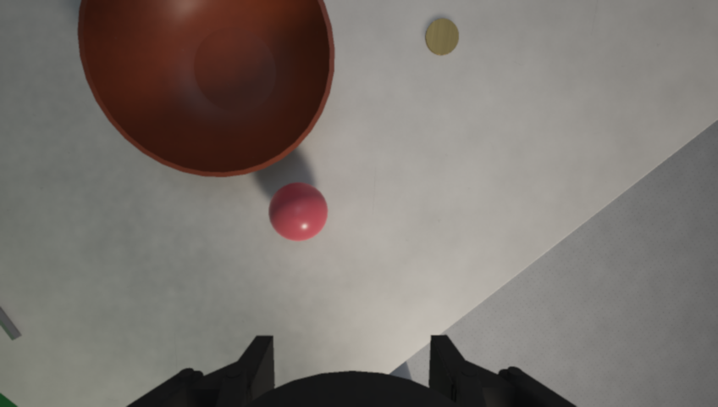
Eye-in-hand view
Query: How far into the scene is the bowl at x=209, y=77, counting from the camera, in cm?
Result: 23.6cm
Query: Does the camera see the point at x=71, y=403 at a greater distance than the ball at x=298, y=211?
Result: yes
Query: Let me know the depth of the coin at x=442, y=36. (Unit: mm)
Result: 243mm
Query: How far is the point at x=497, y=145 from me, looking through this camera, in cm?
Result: 26.2cm
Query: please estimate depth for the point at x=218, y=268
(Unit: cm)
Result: 26.6cm
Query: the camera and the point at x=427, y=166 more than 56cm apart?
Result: no
